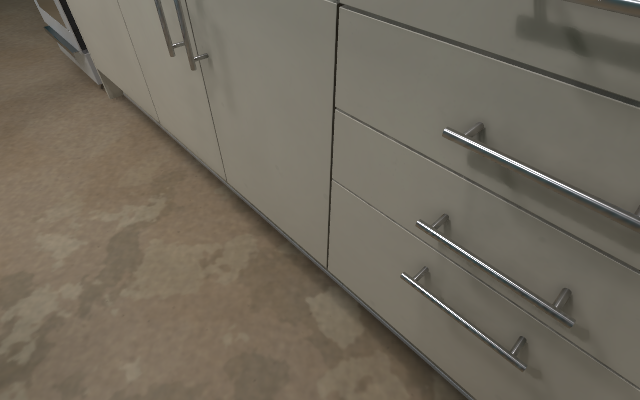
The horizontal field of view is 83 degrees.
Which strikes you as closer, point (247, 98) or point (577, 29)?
point (577, 29)

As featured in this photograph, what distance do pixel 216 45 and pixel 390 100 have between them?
0.44m

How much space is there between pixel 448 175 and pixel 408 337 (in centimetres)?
41.7

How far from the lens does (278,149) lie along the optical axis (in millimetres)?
752

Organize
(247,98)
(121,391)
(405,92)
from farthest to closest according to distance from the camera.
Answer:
(121,391), (247,98), (405,92)

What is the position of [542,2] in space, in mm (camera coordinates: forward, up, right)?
(300, 164, 185)

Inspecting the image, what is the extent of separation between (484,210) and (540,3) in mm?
229

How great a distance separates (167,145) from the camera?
1460mm

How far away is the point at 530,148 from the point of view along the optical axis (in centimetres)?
36.7

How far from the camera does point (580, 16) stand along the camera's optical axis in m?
0.29

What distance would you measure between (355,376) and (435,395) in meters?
0.18

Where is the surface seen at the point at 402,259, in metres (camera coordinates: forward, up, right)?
(0.621, -0.102, 0.142)

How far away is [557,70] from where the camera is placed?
0.32 meters

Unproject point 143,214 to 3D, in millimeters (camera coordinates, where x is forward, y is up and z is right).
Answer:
(1191, -48, -581)

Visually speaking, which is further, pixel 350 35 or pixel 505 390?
pixel 505 390

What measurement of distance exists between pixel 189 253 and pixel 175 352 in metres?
0.30

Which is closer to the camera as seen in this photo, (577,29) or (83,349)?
(577,29)

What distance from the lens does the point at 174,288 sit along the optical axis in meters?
1.00

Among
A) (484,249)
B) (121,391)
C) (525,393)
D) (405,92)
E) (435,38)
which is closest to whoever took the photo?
(435,38)

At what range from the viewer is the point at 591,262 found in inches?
14.88

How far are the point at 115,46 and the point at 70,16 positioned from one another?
0.49 metres

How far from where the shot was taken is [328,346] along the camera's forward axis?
885mm

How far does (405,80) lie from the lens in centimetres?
43.7
